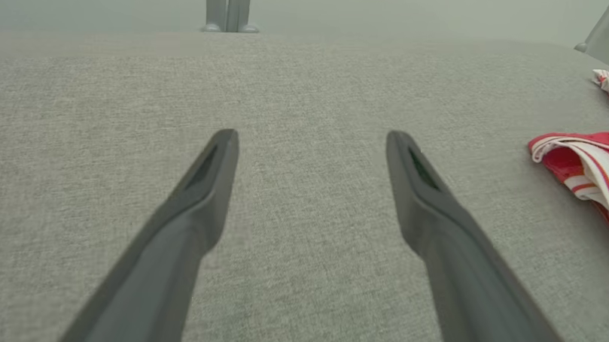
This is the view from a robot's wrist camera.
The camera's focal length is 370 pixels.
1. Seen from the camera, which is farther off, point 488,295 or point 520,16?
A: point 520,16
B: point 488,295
A
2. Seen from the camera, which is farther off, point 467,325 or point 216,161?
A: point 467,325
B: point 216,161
B
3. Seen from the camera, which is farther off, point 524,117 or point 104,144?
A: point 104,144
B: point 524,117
B
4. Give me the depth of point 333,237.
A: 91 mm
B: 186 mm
B
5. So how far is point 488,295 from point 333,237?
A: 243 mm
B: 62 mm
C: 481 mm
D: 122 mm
D
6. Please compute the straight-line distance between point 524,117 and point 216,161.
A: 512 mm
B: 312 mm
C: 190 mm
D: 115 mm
B
